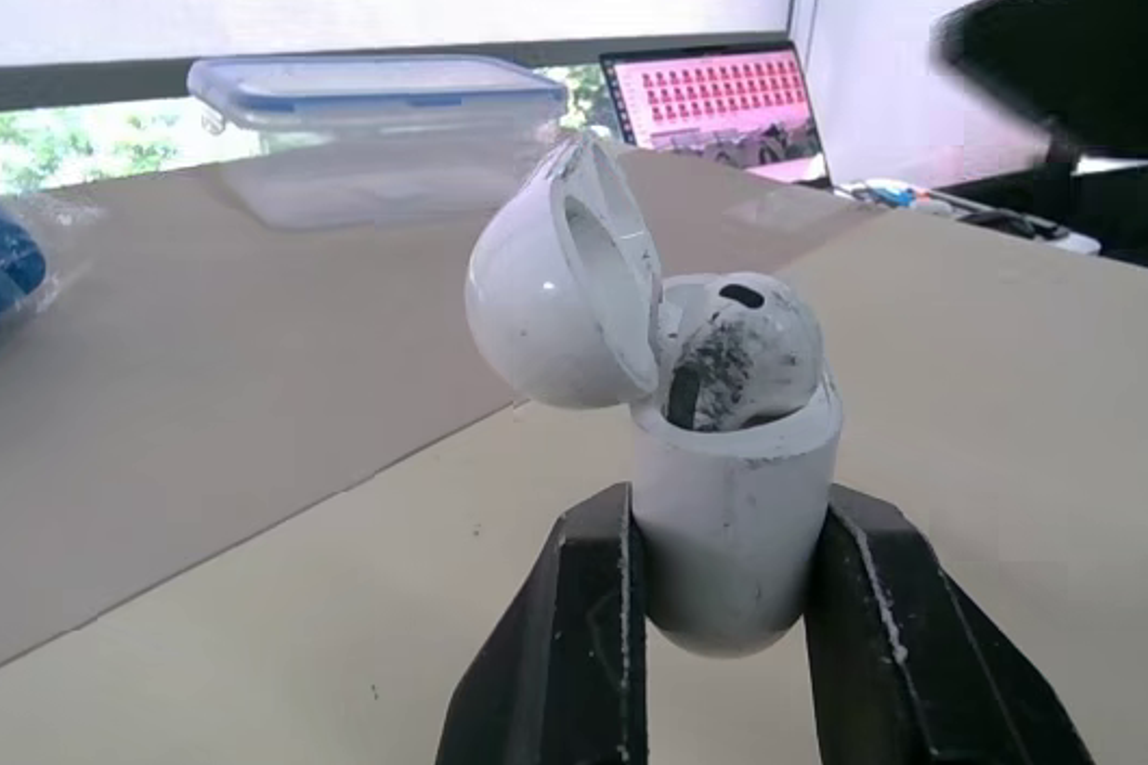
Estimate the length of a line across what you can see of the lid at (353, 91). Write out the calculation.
True span ≈ 21.0 cm
Edges: (191, 93), (564, 89)
Span in the image = √((564 - 191)² + (93 - 89)²) = 373 px
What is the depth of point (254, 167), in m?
0.452
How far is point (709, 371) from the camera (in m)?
0.075
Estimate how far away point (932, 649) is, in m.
0.068
